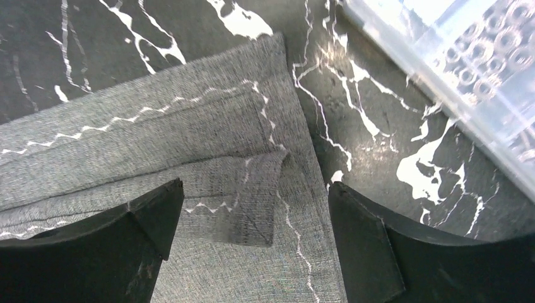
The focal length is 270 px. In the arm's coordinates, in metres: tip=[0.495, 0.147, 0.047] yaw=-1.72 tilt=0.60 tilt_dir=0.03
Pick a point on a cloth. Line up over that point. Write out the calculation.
Cloth: pixel (201, 123)
Where the gripper would land: (256, 179)
Error right in the picture ≈ -0.037 m
Error up in the picture ≈ 0.029 m
Picture right, in the arm's axes = (cos(yaw), sin(yaw)) = (cos(-1.72), sin(-1.72)) = (-0.149, -0.989)
Picture up, in the arm's axes = (-sin(yaw), cos(yaw)) = (0.989, -0.149)
Move = error right × picture right + error up × picture up = -0.037 × (-0.149, -0.989) + 0.029 × (0.989, -0.149) = (0.034, 0.032) m
Target = tip + move = (0.495, 0.147) + (0.034, 0.032) = (0.529, 0.179) m
Distance to move = √(0.034² + 0.032²) = 0.047 m
Already lined up (within 0.02 m)? 0.047 ≥ 0.02, so no
